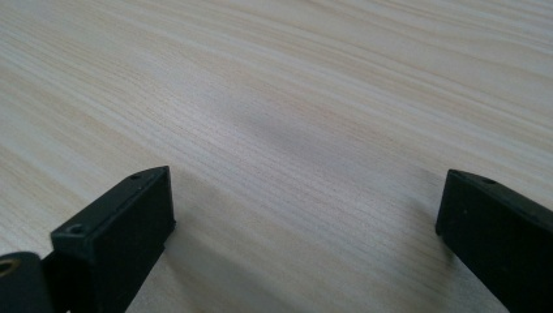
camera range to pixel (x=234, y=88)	12.6 centimetres
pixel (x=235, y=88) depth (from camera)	12.6 centimetres
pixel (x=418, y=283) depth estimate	9.0 centimetres
